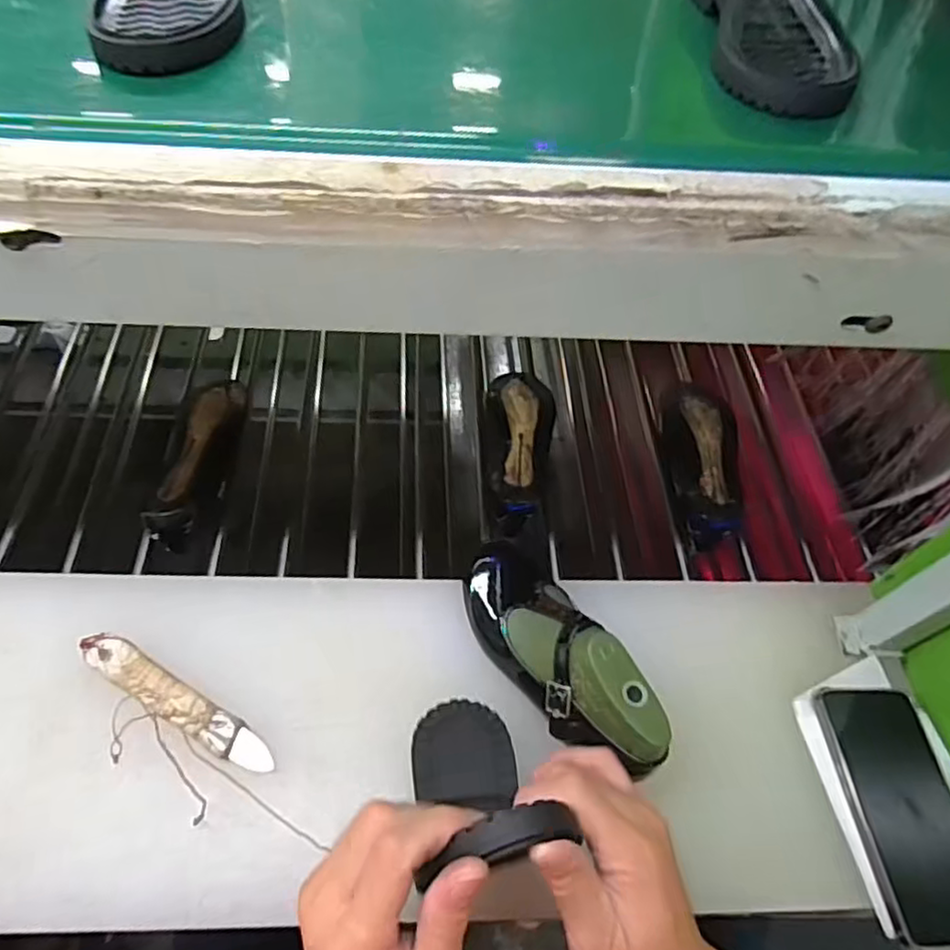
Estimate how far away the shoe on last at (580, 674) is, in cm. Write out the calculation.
Edges: (480, 553), (656, 769)
Actual span ≈ 20.6 cm
Span in the image = √((656 − 480)² + (769 − 553)²) = 279 px
Focal length ≈ 660 px
Distance from the camera = focal length × actual span ÷ span in the image = 660 × 20.6 ÷ 279 = 48.7 cm
